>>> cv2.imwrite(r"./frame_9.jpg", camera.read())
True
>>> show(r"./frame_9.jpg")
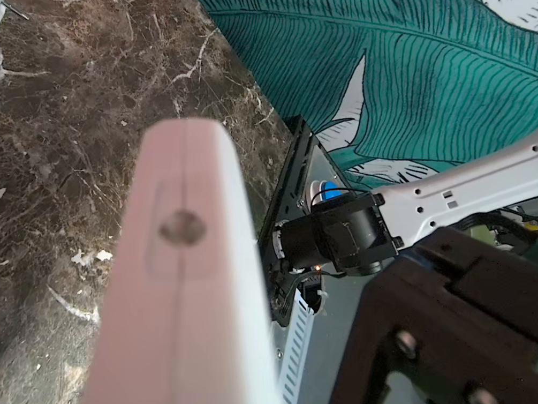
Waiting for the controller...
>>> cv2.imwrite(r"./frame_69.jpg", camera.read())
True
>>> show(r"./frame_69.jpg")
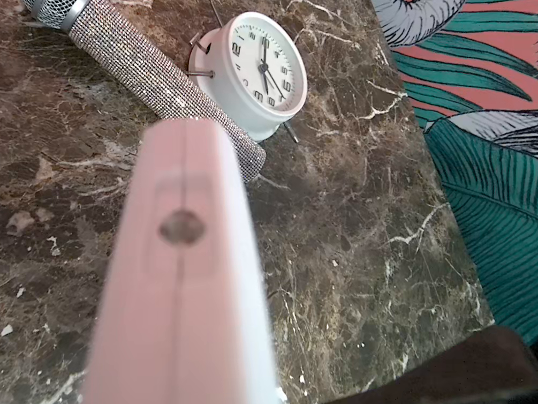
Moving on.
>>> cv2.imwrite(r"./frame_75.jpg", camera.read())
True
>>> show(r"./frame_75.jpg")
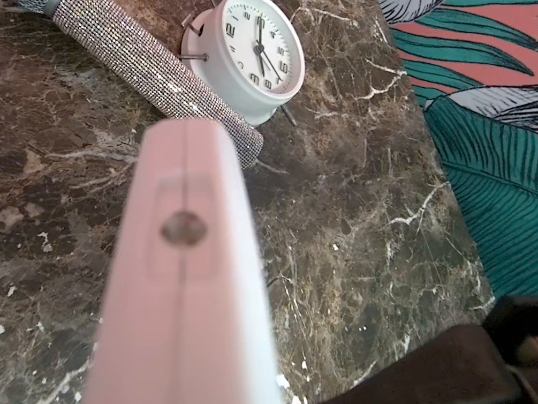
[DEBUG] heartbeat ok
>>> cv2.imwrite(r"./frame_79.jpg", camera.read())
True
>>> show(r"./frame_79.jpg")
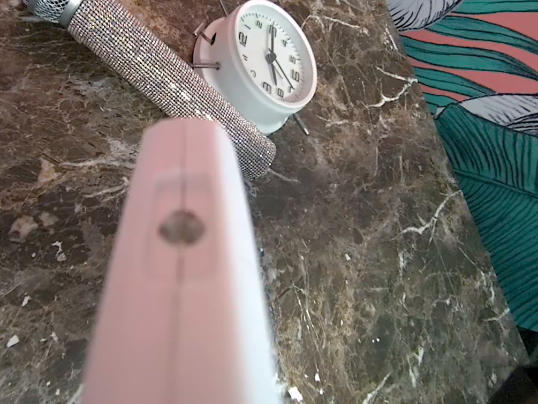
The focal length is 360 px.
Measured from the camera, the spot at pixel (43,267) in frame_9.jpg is 0.262 m away.
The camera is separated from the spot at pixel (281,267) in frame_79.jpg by 0.340 m.
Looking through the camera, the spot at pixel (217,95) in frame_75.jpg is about 0.288 m away.
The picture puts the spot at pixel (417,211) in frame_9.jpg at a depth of 0.437 m.
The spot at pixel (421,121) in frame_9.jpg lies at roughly 0.714 m from the camera.
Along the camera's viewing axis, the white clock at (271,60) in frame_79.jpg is 0.322 m out.
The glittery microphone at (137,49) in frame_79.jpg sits 0.234 m from the camera.
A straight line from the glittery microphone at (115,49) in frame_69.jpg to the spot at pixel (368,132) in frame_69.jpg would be 0.381 m long.
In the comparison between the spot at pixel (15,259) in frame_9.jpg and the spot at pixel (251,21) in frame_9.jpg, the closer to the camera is the spot at pixel (15,259) in frame_9.jpg.
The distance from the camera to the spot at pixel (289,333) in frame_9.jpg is 0.496 m.
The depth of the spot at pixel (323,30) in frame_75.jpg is 0.491 m.
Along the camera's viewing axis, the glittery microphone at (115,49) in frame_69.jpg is 0.241 m out.
